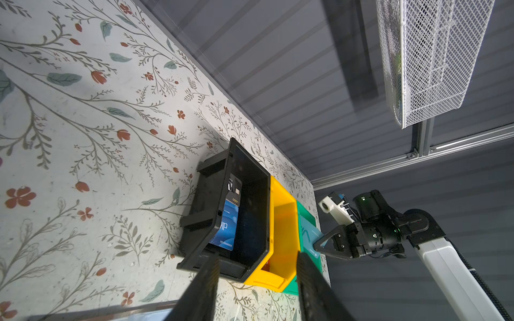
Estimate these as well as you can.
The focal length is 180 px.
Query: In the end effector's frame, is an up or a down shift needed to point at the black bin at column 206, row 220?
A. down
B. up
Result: A
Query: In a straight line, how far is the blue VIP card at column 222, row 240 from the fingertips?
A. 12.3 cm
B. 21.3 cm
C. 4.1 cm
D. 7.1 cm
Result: B
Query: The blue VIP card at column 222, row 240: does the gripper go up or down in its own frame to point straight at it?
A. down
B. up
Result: A
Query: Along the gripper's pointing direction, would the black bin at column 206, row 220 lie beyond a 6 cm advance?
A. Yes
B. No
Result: A
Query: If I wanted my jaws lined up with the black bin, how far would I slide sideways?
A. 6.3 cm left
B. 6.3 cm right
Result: A
